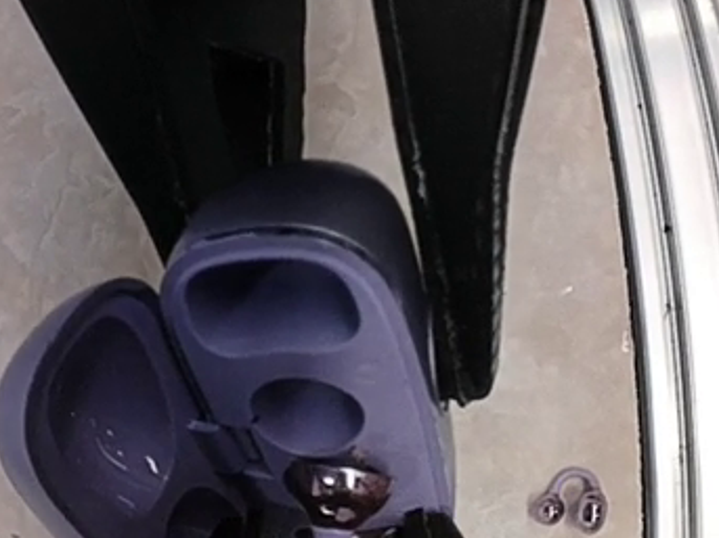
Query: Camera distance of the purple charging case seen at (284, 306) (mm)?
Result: 79 mm.
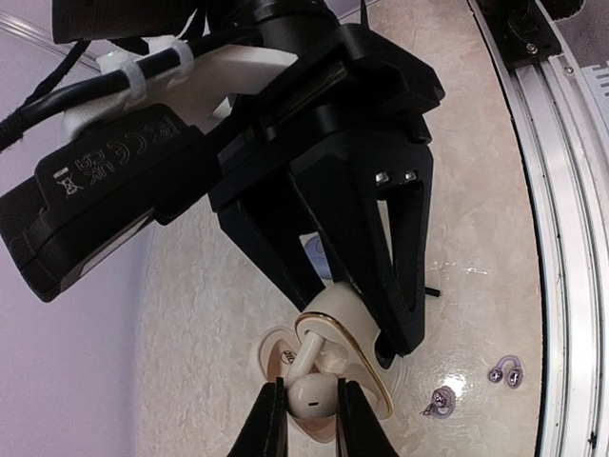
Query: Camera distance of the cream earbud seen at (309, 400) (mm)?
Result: 87 mm.
